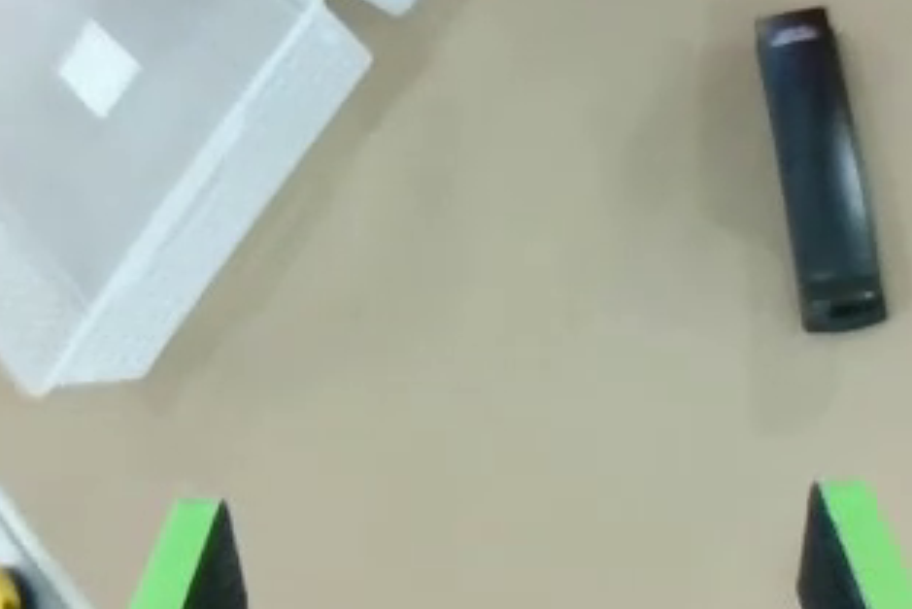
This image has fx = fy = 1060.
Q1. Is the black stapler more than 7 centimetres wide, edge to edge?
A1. no

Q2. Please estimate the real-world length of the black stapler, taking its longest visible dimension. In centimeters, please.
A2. 12.2 centimetres

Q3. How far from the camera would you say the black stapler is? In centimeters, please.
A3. 36.3 centimetres

